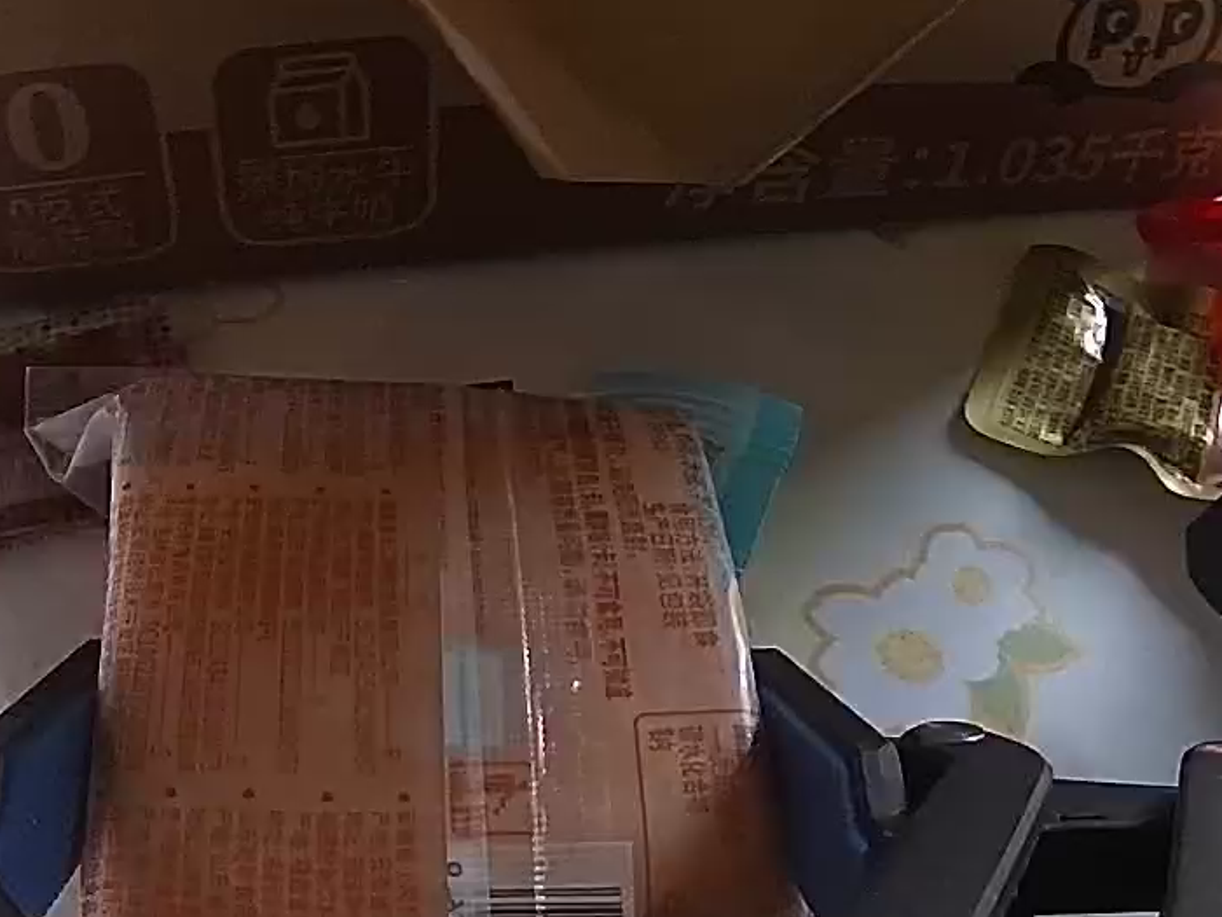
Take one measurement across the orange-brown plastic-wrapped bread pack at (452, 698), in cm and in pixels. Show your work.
Real size ≈ 6.8 cm
Endpoints: (100, 721), (750, 680)
Size in the image = √((750 − 100)² + (721 − 680)²) = 651 px
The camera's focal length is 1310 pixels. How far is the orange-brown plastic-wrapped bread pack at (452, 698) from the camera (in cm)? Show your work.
Depth = focal length × real size ÷ size in the image = 1310 × 6.8 ÷ 651 = 13.7 cm
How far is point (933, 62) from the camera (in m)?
0.219
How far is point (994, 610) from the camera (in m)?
0.192
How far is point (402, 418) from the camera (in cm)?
15.5
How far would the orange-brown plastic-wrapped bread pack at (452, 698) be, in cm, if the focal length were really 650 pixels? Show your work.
Depth = focal length × real size ÷ size in the image = 650 × 6.8 ÷ 651 = 6.8 cm
